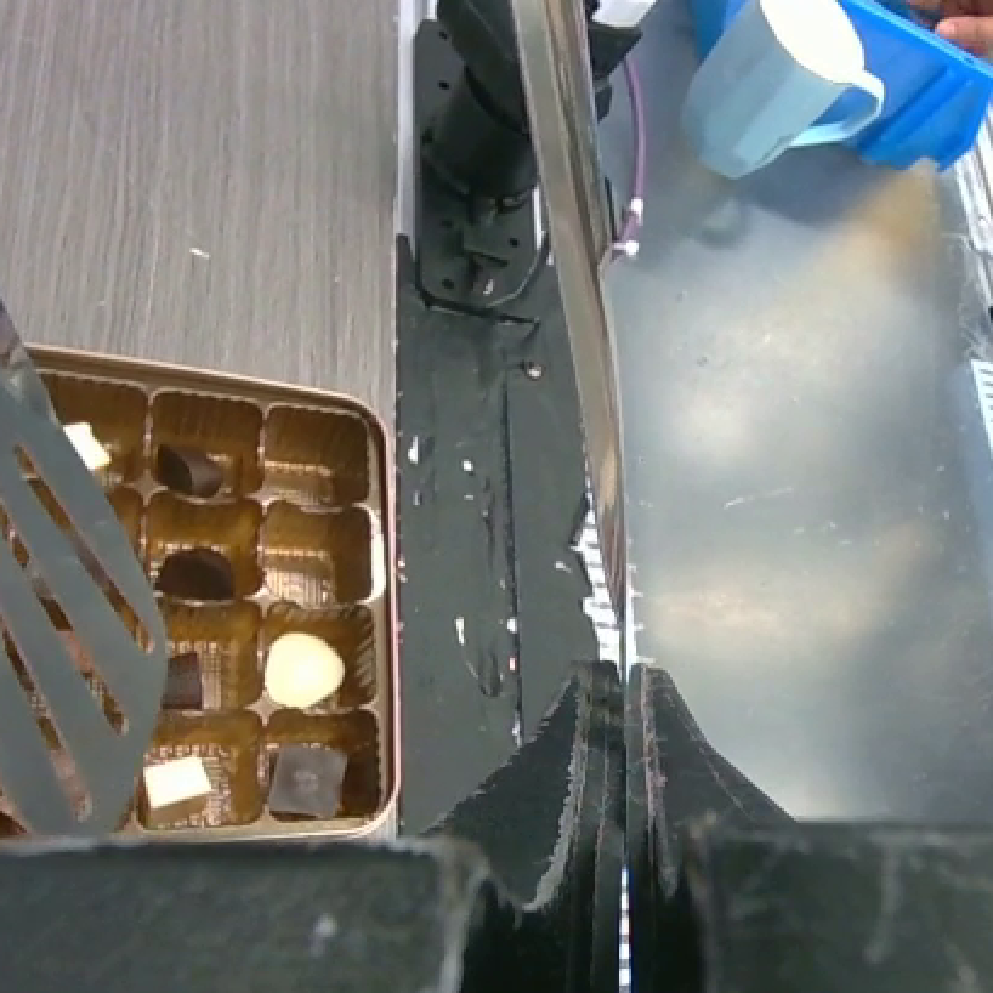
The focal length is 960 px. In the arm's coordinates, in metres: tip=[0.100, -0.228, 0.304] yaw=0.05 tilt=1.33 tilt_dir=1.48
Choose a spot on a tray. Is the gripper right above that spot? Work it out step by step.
Tray: at (302, 515)
Where the gripper would land: (280, 873)
Offset right in the picture ≈ -0.016 m, ignoring height (the point only appears right of the landing spot because of the viewpoint)
Offset up in the picture ≈ 0.146 m
Picture right, in the arm's axes = (cos(yaw), sin(yaw)) = (cos(0.05), sin(0.05)) = (0.999, 0.050)
Picture up, in the arm's axes = (-sin(yaw), cos(yaw)) = (-0.050, 0.999)
Move = offset right · picture right + offset up · picture up = -0.016 · (0.999, 0.050) + 0.146 · (-0.050, 0.999) = (-0.023, 0.145) m
Target = tip + move = (0.100, -0.228) + (-0.023, 0.145) = (0.077, -0.083) m
Length of the move = √((-0.023)² + 0.145²) = 0.147 m
Lined up (within 0.02 m)? 0.147 ≥ 0.02, so no
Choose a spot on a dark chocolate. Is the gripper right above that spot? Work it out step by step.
Dark chocolate: at (188, 472)
Where the gripper would land: (280, 873)
Offset right in the picture ≈ -0.064 m
Offset up in the picture ≈ 0.148 m
Picture right, in the arm's axes = (cos(yaw), sin(yaw)) = (cos(0.05), sin(0.05)) = (0.999, 0.050)
Picture up, in the arm's axes = (-sin(yaw), cos(yaw)) = (-0.050, 0.999)
Move = offset right · picture right + offset up · picture up = -0.064 · (0.999, 0.050) + 0.148 · (-0.050, 0.999) = (-0.071, 0.145) m
Target = tip + move = (0.100, -0.228) + (-0.071, 0.145) = (0.029, -0.083) m
Length of the move = √((-0.071)² + 0.145²) = 0.161 m
Lined up (within 0.02 m)? 0.161 ≥ 0.02, so no
